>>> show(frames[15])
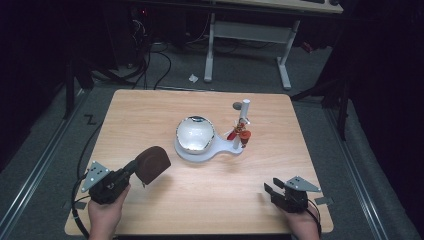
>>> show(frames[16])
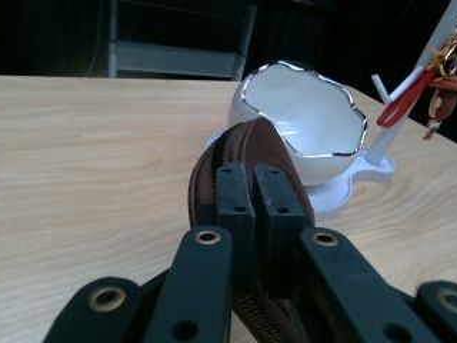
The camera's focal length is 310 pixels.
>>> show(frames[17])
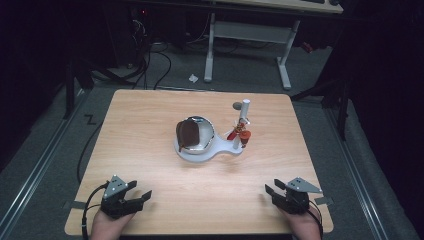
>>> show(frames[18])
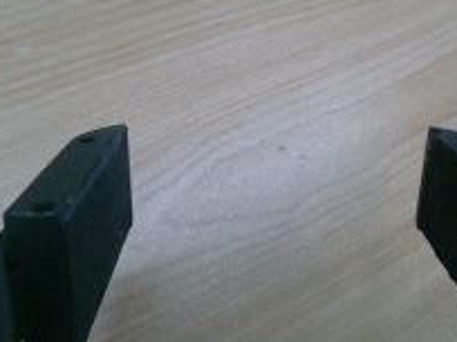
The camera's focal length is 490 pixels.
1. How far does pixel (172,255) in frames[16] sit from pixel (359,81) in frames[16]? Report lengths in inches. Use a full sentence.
A straight line from pixel (359,81) in frames[16] to pixel (172,255) in frames[16] would be 59.2 inches long.
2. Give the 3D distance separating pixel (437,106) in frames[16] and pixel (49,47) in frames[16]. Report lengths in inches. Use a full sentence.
The distance separating pixel (437,106) in frames[16] and pixel (49,47) in frames[16] is roughly 62.0 inches.
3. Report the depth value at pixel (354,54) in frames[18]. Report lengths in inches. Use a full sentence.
From where the picture was taken, pixel (354,54) in frames[18] is about 6.8 inches away.
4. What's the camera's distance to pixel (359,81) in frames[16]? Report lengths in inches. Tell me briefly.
The depth at pixel (359,81) in frames[16] is 58.8 inches.
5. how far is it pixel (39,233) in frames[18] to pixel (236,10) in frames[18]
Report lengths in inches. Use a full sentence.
The distance of pixel (39,233) in frames[18] from pixel (236,10) in frames[18] is about 5.1 inches.
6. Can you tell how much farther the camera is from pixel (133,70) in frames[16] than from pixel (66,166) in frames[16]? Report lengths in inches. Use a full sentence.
Pixel (133,70) in frames[16] sits deeper in the scene than pixel (66,166) in frames[16], by 57.4 inches.
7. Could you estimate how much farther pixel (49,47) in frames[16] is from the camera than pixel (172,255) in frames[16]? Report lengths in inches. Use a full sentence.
Relative to pixel (172,255) in frames[16], pixel (49,47) in frames[16] is further back by 45.6 inches.
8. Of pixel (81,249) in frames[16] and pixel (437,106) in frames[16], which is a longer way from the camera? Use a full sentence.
Of pixel (81,249) in frames[16] and pixel (437,106) in frames[16], the one sitting further away is pixel (437,106) in frames[16].
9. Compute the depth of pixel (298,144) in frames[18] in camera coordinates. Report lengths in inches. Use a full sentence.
From where the picture was taken, pixel (298,144) in frames[18] is about 5.8 inches away.
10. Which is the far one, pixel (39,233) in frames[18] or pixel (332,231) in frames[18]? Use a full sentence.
Of pixel (39,233) in frames[18] and pixel (332,231) in frames[18], the camera is farther from pixel (332,231) in frames[18].
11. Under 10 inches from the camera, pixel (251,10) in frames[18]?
yep
